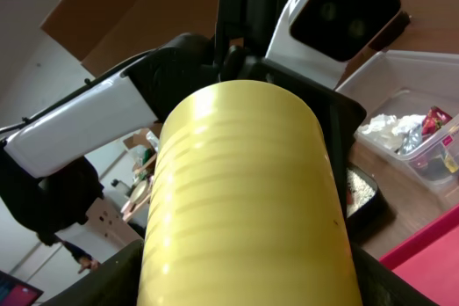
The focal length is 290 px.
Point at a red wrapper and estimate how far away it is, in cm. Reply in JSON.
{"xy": [429, 123], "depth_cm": 44.7}
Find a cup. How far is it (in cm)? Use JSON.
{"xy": [246, 195], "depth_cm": 7.6}
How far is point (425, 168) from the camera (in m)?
0.390
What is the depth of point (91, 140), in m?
0.294
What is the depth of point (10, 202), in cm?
32.1
